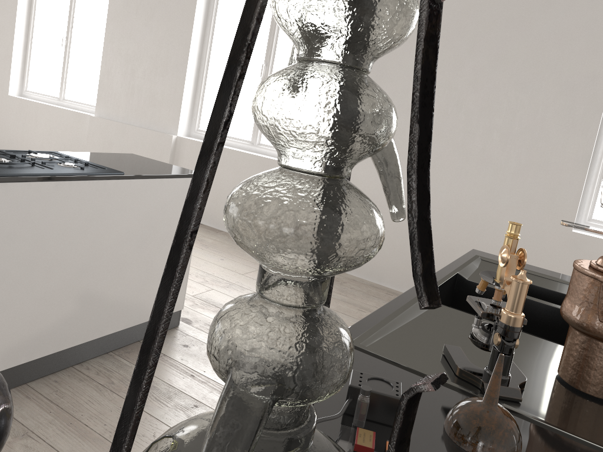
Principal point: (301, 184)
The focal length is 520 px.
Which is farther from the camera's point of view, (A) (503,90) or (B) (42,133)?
(B) (42,133)

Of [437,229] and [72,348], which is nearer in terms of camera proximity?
[72,348]

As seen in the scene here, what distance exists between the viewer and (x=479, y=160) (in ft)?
13.1

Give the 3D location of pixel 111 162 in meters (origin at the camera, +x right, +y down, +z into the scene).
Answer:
(-0.97, -0.11, 2.64)

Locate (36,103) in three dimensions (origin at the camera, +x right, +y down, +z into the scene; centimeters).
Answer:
(-344, -105, 676)

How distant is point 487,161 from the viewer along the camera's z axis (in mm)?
3969

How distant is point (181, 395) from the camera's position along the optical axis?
229 centimetres

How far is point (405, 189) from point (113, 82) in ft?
12.1

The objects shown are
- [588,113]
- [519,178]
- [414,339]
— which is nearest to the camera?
[414,339]

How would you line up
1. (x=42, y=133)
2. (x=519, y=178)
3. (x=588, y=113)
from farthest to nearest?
(x=42, y=133), (x=519, y=178), (x=588, y=113)

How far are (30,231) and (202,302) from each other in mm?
1506

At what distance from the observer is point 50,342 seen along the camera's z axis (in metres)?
2.23

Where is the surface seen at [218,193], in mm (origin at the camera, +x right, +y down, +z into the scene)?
(-847, 91, 5291)

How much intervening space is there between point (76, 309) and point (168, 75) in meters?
3.73

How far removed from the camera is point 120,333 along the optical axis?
8.44 ft

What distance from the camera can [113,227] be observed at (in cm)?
238

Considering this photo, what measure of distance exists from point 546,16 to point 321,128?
4.04 metres

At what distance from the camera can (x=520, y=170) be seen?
12.7 feet

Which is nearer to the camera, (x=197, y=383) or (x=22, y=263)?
(x=22, y=263)

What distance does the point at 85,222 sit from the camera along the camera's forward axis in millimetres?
2237

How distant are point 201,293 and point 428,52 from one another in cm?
338

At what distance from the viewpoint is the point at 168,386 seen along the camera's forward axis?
2.34m

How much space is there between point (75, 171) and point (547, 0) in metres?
3.37
